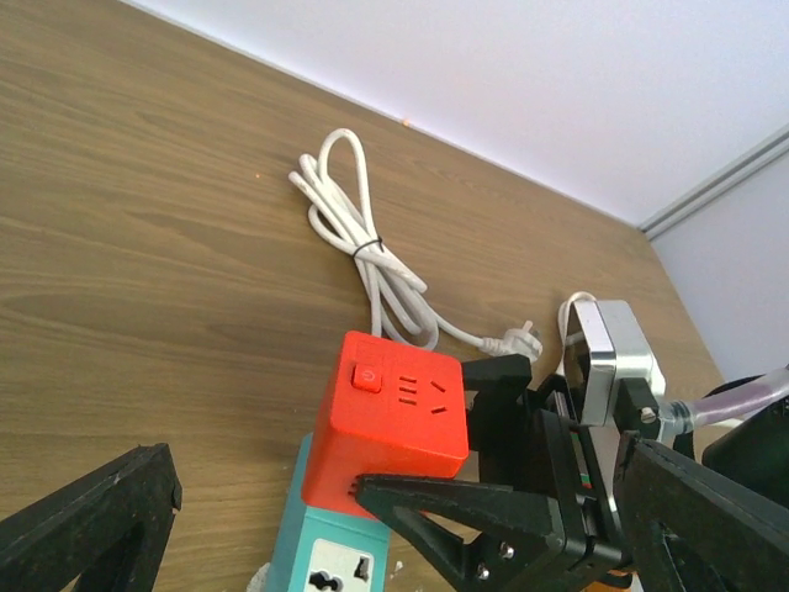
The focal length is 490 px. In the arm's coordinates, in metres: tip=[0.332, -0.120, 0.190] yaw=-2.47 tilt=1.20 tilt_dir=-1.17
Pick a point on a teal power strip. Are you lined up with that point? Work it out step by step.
Teal power strip: at (340, 554)
Spot straight below the gripper: (170, 591)
Error right in the picture ≈ 0.067 m
Error up in the picture ≈ 0.017 m
Picture right, in the arm's axes = (cos(yaw), sin(yaw)) = (cos(-2.47), sin(-2.47)) = (-0.783, -0.622)
Picture up, in the arm's axes = (-sin(yaw), cos(yaw)) = (0.622, -0.783)
Move = error right × picture right + error up × picture up = 0.067 × (-0.783, -0.622) + 0.017 × (0.622, -0.783) = (-0.042, -0.055) m
Target = tip + move = (0.332, -0.120) + (-0.042, -0.055) = (0.290, -0.175) m
Distance to move = √((-0.042)² + (-0.055)²) = 0.069 m
Lined up (within 0.02 m)? 0.069 ≥ 0.02, so no
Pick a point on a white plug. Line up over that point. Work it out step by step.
White plug: at (518, 336)
Spot straight below the gripper: (170, 591)
Error right in the picture ≈ 0.225 m
Error up in the picture ≈ 0.201 m
Picture right, in the arm's axes = (cos(yaw), sin(yaw)) = (cos(-2.47), sin(-2.47)) = (-0.783, -0.622)
Picture up, in the arm's axes = (-sin(yaw), cos(yaw)) = (0.622, -0.783)
Move = error right × picture right + error up × picture up = 0.225 × (-0.783, -0.622) + 0.201 × (0.622, -0.783) = (-0.051, -0.297) m
Target = tip + move = (0.332, -0.120) + (-0.051, -0.297) = (0.281, -0.417) m
Distance to move = √((-0.051)² + (-0.297)²) = 0.301 m
Lined up to begin with (within 0.02 m)? 0.301 ≥ 0.02, so no
